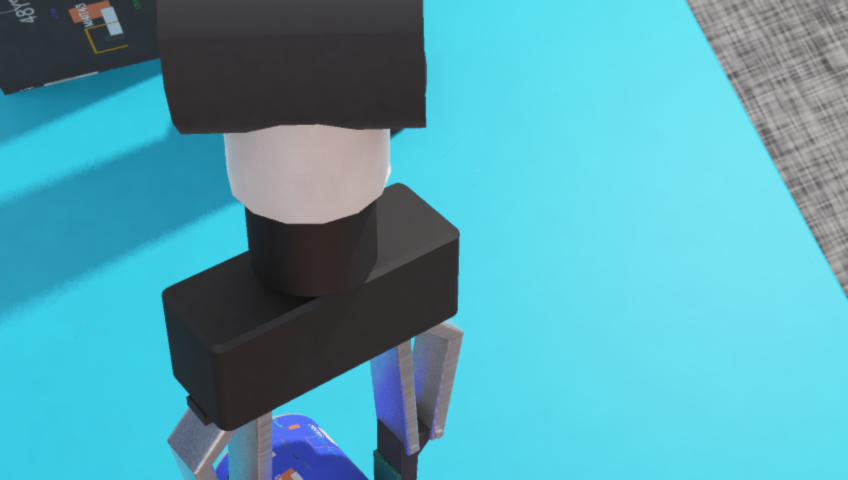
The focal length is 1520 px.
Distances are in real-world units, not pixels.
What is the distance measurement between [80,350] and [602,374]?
15.00 inches

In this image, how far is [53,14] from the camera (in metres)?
1.10

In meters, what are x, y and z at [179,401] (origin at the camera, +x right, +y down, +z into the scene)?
(-0.176, 0.117, 1.096)

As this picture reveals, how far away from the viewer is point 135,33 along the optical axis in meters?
1.16

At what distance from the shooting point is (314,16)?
49.8 cm

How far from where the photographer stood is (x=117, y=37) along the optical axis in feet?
3.78

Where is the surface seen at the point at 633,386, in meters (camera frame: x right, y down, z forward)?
(0.151, 0.106, 1.096)

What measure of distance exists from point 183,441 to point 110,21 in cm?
57.6

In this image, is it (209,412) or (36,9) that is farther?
(36,9)

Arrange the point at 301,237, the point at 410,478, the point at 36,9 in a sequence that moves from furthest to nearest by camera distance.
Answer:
the point at 36,9 > the point at 410,478 > the point at 301,237

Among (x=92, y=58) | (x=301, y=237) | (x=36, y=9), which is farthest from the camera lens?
(x=92, y=58)

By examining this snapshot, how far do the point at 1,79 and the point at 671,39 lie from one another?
20.54 inches

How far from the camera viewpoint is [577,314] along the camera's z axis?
111.7 cm

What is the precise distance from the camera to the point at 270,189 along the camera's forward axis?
55.2 cm

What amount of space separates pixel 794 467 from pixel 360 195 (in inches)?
24.14

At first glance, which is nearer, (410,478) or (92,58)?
(410,478)

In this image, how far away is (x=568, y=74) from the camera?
46.81 inches

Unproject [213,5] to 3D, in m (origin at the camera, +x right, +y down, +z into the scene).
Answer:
(-0.069, -0.077, 0.497)

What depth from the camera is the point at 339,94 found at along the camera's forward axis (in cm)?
51.1

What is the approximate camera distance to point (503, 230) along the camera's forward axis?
1142mm

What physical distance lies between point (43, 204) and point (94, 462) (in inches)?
8.13

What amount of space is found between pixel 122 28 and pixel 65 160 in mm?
112

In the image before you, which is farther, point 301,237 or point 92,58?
point 92,58
